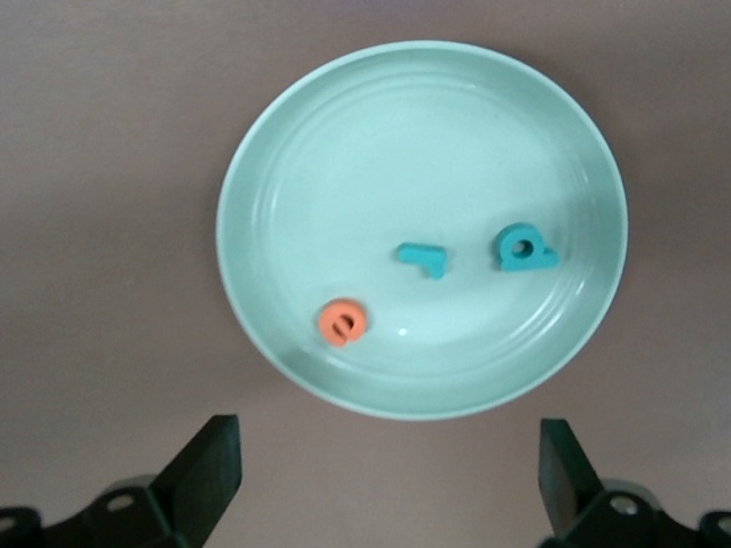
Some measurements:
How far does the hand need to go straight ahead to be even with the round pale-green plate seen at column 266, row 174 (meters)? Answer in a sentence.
Along where the gripper points, the separation between its tips and the round pale-green plate seen at column 266, row 174 is 0.092m.
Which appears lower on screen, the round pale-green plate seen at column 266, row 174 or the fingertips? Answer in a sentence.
The fingertips are lower in the shot.
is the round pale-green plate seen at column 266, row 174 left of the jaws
Yep.
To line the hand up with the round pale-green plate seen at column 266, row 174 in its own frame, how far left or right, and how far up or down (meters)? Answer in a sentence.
The sideways and vertical offset from the gripper's axis to the round pale-green plate seen at column 266, row 174 is 0.065m to the left and 0.082m up.
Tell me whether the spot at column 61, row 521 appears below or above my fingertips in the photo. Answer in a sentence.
The spot at column 61, row 521 appears below the fingertips in the photo.
